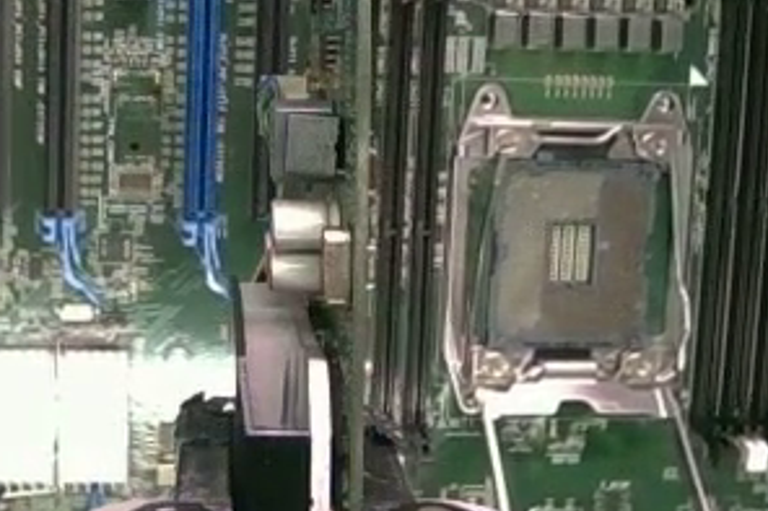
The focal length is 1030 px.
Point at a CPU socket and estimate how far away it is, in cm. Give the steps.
Position in the image: (566, 297)
Edges: (563, 402), (572, 120)
Size in the image = √((572 − 563)² + (402 − 120)²) = 282 px
True size ≈ 8.7 cm
Distance = focal length × true size ÷ size in the image = 1030 × 8.7 ÷ 282 = 31.8 cm
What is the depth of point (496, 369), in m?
0.316
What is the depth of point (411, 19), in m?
0.305
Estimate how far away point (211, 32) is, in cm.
30.2
